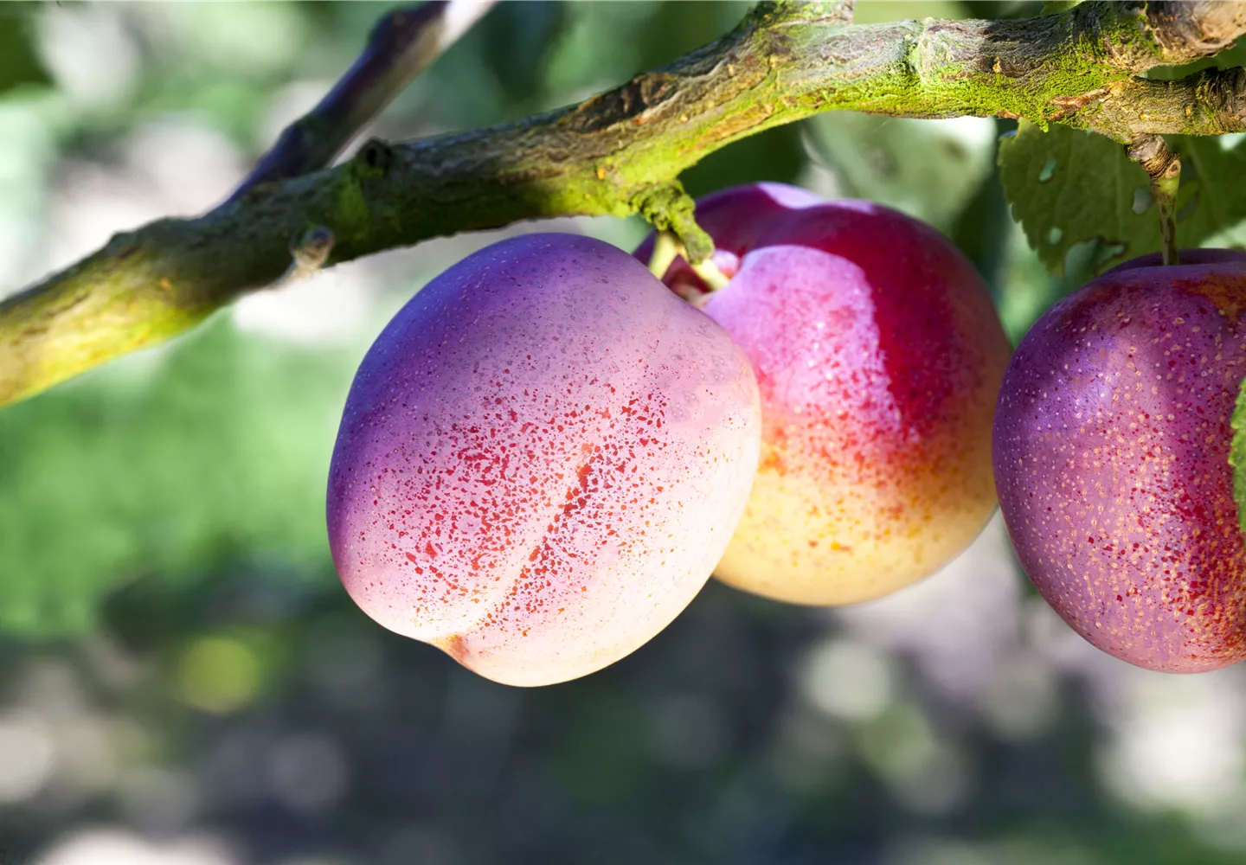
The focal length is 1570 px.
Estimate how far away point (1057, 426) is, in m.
0.166
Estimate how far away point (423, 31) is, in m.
0.224
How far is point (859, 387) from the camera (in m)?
0.197
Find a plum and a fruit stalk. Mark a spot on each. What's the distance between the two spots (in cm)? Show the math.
Plum: pixel (540, 458), depth ~ 16.9 cm
Fruit stalk: pixel (1161, 187), depth ~ 16.7 cm
Offset across the image ~ 7.2 cm
Depth offset = 16.9 - 16.7 = 0.2 cm
Distance = sqrt(offset across the image**2 + depth offset**2) = sqrt(7.2**2 + 0.2**2) = 7.2 cm
